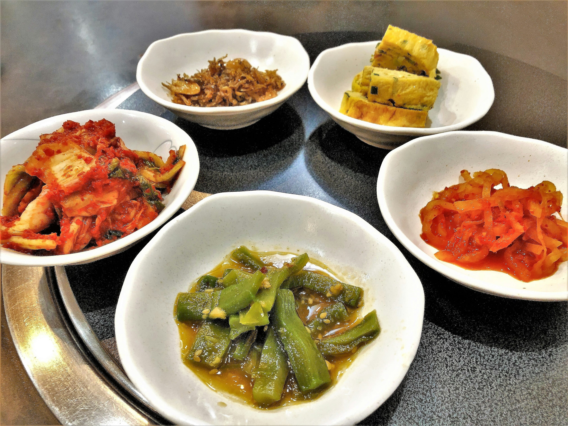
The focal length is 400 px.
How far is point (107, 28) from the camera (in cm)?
38.2
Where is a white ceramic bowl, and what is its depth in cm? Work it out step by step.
Pixel: (444, 115)
Opposite edges: (308, 86), (492, 101)
Apparent span = √((492 − 308)² + (101 − 86)²) = 185 px
Real span ≈ 12.7 cm
Distance = focal length × real span ÷ apparent span = 400 × 12.7 ÷ 185 = 27.5 cm
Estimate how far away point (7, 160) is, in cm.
20.5
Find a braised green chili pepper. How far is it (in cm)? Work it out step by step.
Pixel: (298, 344)
Opposite edges: (278, 291), (316, 388)
Apparent span = √((316 − 278)² + (388 − 291)²) = 104 px
Real span ≈ 3.8 cm
Distance = focal length × real span ÷ apparent span = 400 × 3.8 ÷ 104 = 14.6 cm
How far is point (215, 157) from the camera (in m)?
0.26
